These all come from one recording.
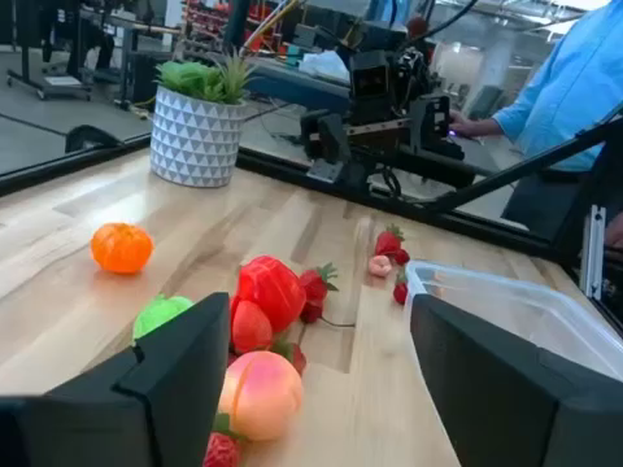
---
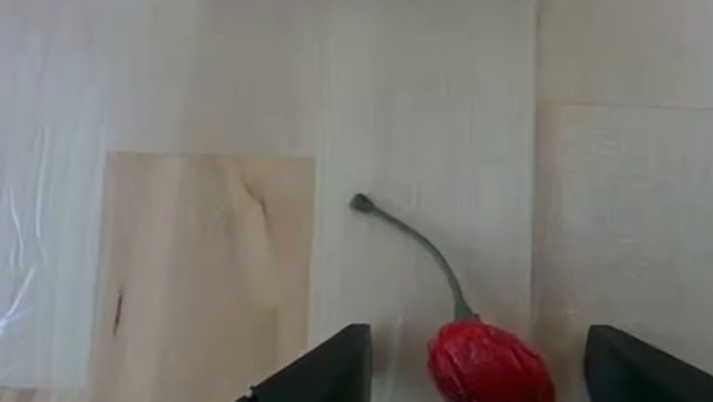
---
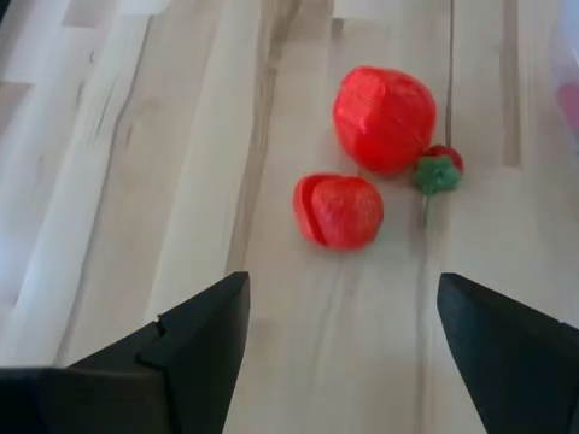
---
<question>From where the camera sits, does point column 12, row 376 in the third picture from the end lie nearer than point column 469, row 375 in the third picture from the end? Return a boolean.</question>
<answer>False</answer>
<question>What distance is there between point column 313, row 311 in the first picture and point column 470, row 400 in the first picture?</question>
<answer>310 mm.</answer>
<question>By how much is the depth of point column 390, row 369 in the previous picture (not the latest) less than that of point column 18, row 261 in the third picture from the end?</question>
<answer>249 mm.</answer>
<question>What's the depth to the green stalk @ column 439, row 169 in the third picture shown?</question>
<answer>226 mm.</answer>
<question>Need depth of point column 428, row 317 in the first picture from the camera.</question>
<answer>97 mm.</answer>
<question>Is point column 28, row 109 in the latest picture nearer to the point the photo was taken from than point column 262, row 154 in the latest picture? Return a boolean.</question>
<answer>False</answer>
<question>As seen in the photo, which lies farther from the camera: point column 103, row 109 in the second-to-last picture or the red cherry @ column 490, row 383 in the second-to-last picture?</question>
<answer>Point column 103, row 109 in the second-to-last picture.</answer>
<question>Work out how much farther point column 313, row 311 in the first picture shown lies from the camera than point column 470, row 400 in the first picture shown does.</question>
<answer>306 mm.</answer>
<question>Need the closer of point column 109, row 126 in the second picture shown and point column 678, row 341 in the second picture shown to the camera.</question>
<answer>Point column 678, row 341 in the second picture shown.</answer>
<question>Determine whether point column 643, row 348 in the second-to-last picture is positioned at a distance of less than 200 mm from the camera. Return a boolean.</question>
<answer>True</answer>
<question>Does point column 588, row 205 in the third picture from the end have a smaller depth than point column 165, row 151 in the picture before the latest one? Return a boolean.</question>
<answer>False</answer>
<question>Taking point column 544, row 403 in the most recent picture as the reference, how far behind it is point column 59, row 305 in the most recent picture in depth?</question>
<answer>189 mm.</answer>
